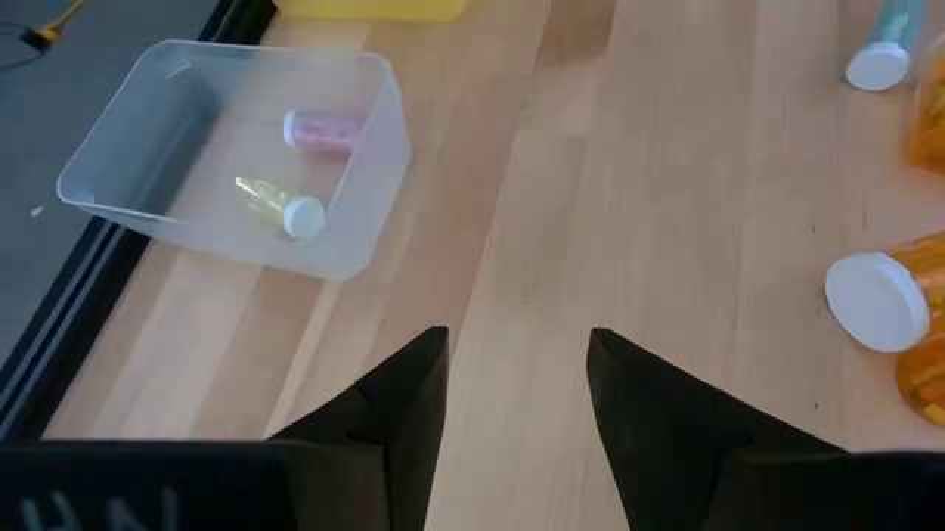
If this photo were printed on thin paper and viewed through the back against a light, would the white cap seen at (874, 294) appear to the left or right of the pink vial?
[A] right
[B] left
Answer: B
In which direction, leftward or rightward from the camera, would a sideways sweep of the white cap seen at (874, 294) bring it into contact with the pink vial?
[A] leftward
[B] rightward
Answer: A
